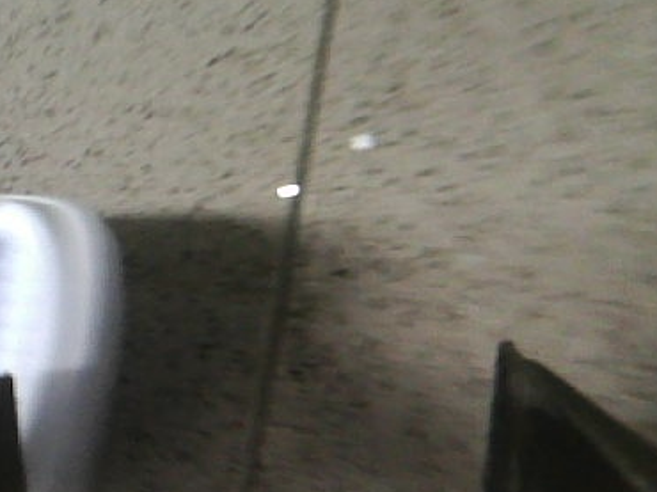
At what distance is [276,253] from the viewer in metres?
0.21

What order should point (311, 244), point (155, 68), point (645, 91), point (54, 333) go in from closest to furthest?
point (54, 333)
point (645, 91)
point (311, 244)
point (155, 68)

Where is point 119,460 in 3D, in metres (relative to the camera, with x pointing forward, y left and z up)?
(0.209, 0.050, -0.051)

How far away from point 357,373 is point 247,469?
0.107ft

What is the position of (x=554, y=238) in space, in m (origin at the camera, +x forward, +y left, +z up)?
(0.184, -0.045, 0.002)

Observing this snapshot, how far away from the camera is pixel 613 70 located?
0.621ft

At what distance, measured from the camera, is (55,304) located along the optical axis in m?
0.15

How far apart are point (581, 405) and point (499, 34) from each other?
12.0 centimetres

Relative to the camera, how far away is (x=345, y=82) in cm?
21.5

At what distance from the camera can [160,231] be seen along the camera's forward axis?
0.738ft

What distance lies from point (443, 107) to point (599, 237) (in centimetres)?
4.6

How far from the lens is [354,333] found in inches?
7.67

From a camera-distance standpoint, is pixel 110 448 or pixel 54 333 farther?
pixel 110 448

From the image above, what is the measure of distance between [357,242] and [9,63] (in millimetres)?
141

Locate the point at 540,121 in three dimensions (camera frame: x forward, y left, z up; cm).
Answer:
(19.2, -4.5, 2.7)

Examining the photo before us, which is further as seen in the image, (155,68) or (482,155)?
(155,68)

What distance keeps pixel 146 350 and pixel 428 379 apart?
0.07 m

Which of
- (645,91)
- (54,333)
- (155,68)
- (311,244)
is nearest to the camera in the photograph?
(54,333)

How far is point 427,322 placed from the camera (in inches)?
7.45

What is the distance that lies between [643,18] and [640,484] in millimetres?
130

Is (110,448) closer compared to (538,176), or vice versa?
(538,176)

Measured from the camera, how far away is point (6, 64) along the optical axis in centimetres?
27.0

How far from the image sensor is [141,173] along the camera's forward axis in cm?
23.3
